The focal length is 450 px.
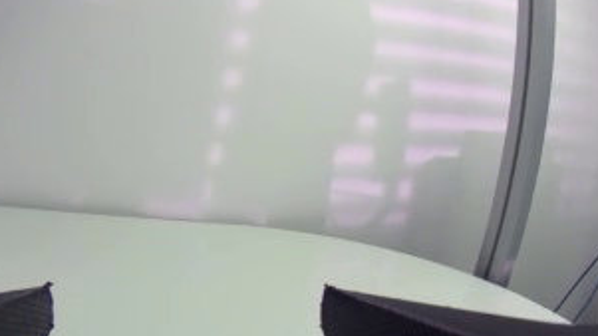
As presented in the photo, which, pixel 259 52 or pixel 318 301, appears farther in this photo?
pixel 259 52

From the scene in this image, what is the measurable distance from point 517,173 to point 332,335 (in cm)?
68.1

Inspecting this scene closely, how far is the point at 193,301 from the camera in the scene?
503 millimetres

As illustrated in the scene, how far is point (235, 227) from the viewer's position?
0.789m

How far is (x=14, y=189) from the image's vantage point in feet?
2.304

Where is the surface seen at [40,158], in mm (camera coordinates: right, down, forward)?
(-452, -20, 706)

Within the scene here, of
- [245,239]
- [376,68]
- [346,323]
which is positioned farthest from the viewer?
[376,68]

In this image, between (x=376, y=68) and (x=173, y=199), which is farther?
(x=376, y=68)

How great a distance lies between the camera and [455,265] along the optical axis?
0.987m

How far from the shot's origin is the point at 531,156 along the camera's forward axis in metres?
0.658

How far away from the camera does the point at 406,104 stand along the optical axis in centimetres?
86.9

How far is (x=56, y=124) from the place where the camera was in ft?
2.306

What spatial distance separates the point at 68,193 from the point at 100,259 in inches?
9.33

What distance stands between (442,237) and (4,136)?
2.970ft

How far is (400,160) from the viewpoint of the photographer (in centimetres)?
89.0

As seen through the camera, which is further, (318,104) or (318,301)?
(318,104)

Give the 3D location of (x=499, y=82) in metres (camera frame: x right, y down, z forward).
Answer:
(0.452, -0.185, 0.923)

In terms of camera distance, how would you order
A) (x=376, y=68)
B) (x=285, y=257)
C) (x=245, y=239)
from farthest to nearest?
(x=376, y=68), (x=245, y=239), (x=285, y=257)

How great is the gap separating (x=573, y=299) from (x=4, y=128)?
1.433 m

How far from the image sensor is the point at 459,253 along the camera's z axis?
3.220 feet

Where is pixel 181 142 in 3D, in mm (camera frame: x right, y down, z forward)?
(-203, -46, 769)

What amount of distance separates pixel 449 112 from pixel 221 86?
1.537ft

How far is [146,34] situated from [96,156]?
231mm
